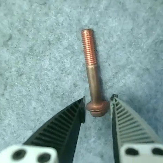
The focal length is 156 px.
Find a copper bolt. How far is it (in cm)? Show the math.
Location: (92, 72)
Opposite edges: (92, 29), (98, 116)
Apparent size = √((98 − 92)² + (116 − 29)²) = 87 px
True size ≈ 7.4 cm
Depth = focal length × true size ÷ apparent size = 156 × 7.4 ÷ 87 = 13.3 cm
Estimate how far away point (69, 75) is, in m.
0.142
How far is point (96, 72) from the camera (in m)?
0.132
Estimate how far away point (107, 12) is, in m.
0.120
